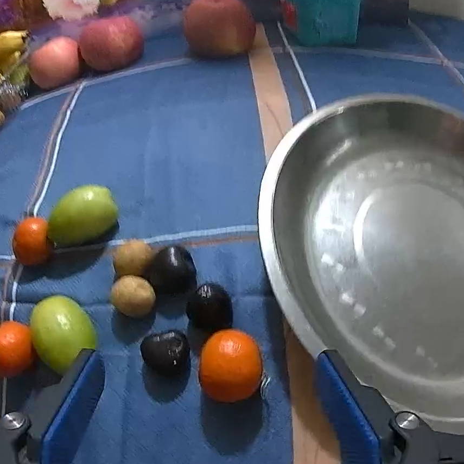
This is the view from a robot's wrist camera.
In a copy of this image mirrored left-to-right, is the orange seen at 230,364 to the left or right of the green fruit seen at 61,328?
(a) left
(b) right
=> a
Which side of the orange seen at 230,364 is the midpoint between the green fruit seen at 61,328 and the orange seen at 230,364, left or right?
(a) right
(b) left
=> b
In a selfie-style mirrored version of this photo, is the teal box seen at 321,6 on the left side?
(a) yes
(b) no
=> a
